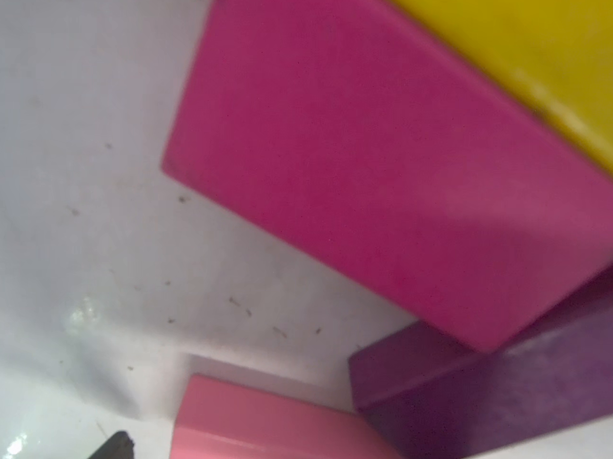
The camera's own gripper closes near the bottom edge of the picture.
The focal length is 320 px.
How much should the claw move across and up or down to aim at the yellow block at x=590, y=72, in cm? Reply in plain English.
Answer:
Move 3.3 cm to the right and 9.0 cm up.
How much should the claw move across and up or down to aim at the magenta block at x=391, y=175, in cm? Reply in plain English.
Answer:
Move 1.5 cm to the right and 8.0 cm up.
How much should the claw move across and up or down to aim at the light pink block at x=282, y=447, in cm? Reply in plain English.
Answer:
Move 0.2 cm to the right and 1.7 cm up.
How much should the claw move across and up or down to aim at the purple block at x=565, y=383, in cm? Reply in plain English.
Answer:
Move 5.1 cm to the right and 4.6 cm up.
